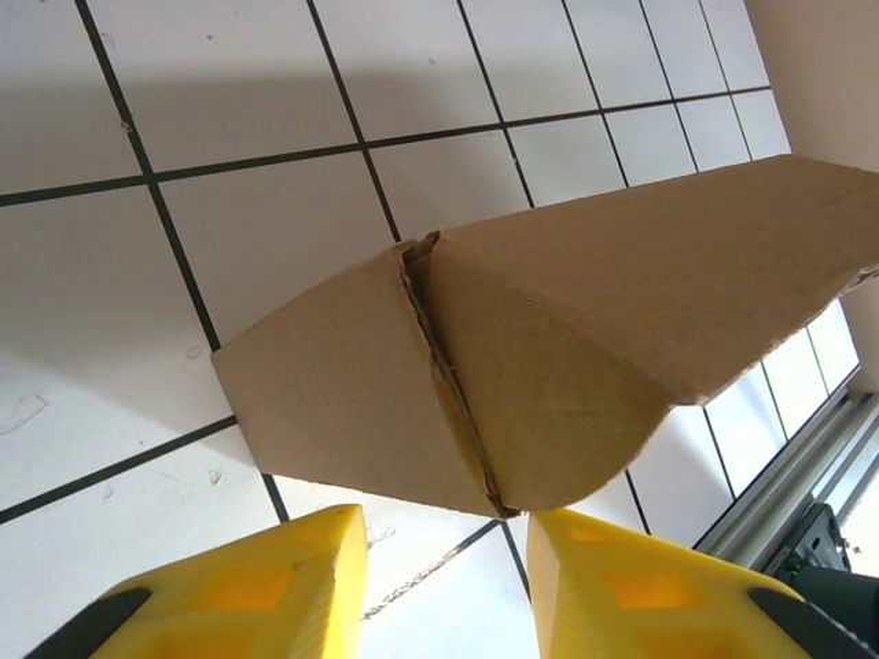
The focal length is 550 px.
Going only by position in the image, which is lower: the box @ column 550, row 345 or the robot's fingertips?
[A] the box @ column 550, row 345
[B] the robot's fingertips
B
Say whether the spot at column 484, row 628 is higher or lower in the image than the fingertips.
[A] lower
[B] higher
A
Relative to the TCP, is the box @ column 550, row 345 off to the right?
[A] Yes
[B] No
A
